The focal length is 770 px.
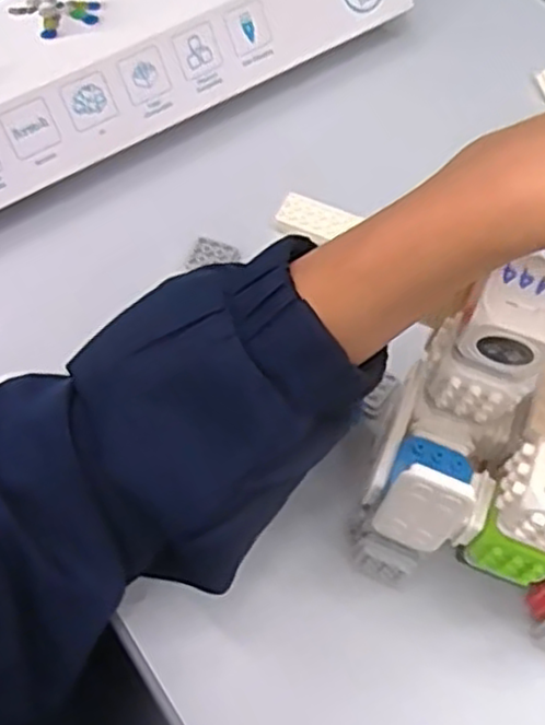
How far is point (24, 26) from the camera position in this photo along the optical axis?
448 millimetres

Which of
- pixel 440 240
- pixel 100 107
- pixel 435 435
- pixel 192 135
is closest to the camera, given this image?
pixel 440 240

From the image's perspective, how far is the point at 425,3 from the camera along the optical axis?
56.7 cm

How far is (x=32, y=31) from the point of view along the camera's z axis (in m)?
0.45

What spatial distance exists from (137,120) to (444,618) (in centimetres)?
32.2

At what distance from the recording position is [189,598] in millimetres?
350

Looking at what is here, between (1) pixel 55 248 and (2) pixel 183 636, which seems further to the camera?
(1) pixel 55 248

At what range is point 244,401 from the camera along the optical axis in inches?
9.97

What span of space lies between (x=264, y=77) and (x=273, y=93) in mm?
17

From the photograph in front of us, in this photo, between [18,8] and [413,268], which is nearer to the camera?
[413,268]

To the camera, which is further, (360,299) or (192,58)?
(192,58)

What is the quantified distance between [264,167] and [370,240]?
0.28m

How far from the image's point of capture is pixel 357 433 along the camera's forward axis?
396 millimetres

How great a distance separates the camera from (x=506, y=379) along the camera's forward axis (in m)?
0.29

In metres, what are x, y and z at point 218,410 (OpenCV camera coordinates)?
(-0.018, 0.016, 0.254)

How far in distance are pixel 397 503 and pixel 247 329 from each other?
0.10 m

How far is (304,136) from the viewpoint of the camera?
1.679ft

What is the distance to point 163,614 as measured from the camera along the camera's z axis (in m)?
0.35

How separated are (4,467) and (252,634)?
139 millimetres

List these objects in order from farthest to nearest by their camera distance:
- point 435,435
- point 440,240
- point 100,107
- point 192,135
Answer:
point 192,135
point 100,107
point 435,435
point 440,240

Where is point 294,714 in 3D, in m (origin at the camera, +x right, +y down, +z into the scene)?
(0.009, 0.156, 0.340)

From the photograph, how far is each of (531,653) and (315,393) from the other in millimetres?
189

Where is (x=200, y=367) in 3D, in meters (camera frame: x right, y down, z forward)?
(-0.024, 0.002, 0.253)
